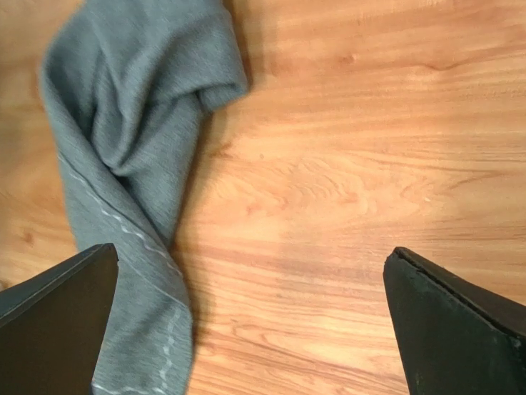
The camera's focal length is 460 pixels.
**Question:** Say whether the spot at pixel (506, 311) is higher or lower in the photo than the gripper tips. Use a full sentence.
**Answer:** The spot at pixel (506, 311) is lower in the photo.

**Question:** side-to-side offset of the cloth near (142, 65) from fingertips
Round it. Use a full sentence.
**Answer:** In the left-right direction, the cloth near (142, 65) is displaced from the claw by 7 centimeters left.

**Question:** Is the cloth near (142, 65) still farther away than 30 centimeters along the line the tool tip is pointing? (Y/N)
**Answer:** N.

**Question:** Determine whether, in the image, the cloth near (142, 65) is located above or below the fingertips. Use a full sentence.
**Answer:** In the image, the cloth near (142, 65) is above the fingertips.

